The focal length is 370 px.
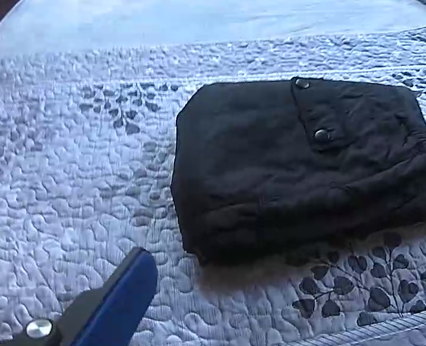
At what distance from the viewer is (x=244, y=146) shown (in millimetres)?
472

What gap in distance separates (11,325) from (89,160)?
29.2 centimetres

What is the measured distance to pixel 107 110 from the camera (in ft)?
2.215

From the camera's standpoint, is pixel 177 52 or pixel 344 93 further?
pixel 177 52

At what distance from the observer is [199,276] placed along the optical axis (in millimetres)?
438

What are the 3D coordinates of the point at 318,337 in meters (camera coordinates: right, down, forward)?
(0.108, 0.187, 0.376)

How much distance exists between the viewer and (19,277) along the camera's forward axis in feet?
1.508

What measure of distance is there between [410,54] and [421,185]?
48.0 centimetres

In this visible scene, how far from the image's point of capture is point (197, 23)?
88.2 centimetres

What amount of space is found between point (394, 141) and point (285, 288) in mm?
229

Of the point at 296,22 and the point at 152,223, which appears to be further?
the point at 296,22

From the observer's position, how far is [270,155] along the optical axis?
455 millimetres

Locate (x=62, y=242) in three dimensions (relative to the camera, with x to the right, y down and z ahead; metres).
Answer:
(-0.218, 0.098, 0.493)

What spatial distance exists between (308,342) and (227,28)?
727mm

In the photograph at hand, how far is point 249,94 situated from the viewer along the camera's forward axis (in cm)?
52.1

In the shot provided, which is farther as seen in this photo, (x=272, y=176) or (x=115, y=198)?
(x=115, y=198)

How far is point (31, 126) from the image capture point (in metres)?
0.659

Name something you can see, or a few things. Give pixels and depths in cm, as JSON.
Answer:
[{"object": "pants", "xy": [306, 164], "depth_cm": 43.8}, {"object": "quilt", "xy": [2, 176], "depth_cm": 58.3}]
